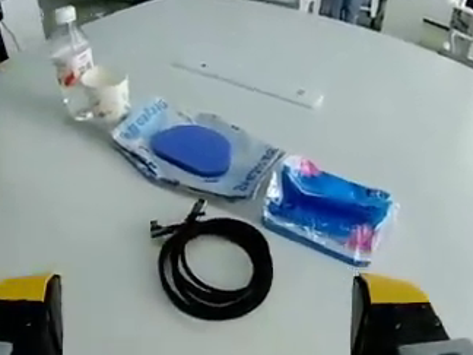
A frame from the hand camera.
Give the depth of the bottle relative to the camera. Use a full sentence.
Judging by eye, the bottle is 393 mm from the camera.

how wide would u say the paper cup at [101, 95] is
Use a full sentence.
Side to side, the width of the paper cup at [101, 95] is about 58 mm.

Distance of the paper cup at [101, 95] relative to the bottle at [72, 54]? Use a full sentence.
A string stretched from the bottle at [72, 54] to the paper cup at [101, 95] would measure 78 mm.

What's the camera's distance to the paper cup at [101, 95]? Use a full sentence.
Seen from the camera, the paper cup at [101, 95] lies at a depth of 387 mm.

